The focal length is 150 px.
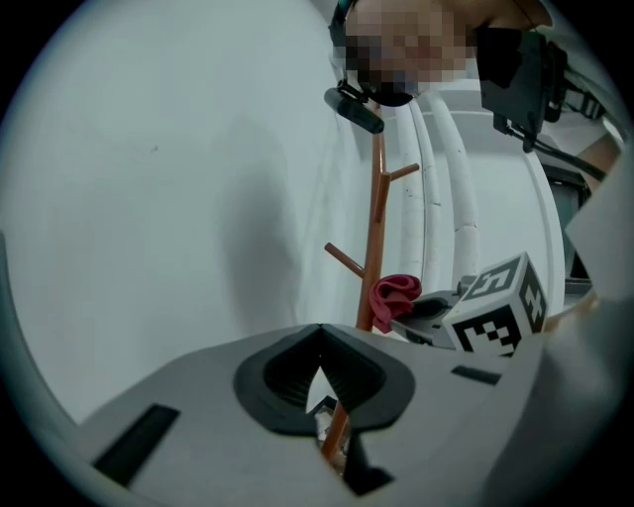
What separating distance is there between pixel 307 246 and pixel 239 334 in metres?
0.288

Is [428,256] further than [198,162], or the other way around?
[428,256]

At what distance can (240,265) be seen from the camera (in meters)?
0.269

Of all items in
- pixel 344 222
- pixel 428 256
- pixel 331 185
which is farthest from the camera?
pixel 344 222

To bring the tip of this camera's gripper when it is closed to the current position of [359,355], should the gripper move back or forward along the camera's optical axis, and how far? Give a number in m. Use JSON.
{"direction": "back", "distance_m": 0.044}

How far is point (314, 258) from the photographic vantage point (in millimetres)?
474

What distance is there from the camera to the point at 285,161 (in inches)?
12.86

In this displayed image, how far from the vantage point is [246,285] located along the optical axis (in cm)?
28.3

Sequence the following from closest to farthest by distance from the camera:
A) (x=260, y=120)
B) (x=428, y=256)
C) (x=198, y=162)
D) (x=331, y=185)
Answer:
(x=198, y=162) < (x=260, y=120) < (x=428, y=256) < (x=331, y=185)

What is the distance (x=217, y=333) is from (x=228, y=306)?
5.7 cm

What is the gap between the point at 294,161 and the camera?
350mm

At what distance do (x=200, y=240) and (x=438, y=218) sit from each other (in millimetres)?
573

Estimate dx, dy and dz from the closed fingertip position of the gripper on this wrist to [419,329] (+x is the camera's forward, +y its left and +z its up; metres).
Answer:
(0.030, -0.110, -0.033)

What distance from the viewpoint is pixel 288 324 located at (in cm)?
39.4

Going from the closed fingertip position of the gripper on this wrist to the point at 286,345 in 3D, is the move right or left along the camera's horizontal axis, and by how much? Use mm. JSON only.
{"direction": "left", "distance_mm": 24}

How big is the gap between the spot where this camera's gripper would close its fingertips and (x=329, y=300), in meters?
0.495

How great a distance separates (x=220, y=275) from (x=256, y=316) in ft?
0.419

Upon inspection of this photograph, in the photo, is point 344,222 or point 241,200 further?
point 344,222

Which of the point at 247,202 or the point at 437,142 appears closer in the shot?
the point at 247,202

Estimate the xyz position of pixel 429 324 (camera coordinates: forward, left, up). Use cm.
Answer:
(13.9, -13.1, -8.2)

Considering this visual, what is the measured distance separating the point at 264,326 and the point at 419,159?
0.685 metres

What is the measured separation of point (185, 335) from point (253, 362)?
24.3 centimetres

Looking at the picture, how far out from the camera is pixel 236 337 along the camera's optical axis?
0.265 m

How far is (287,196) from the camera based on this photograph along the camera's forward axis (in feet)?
1.152

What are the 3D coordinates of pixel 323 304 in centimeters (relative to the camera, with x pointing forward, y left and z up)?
(54.5, -2.7, -19.2)

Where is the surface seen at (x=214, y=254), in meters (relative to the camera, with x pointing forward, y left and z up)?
(0.225, 0.173, -0.002)

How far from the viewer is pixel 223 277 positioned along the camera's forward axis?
0.242 meters
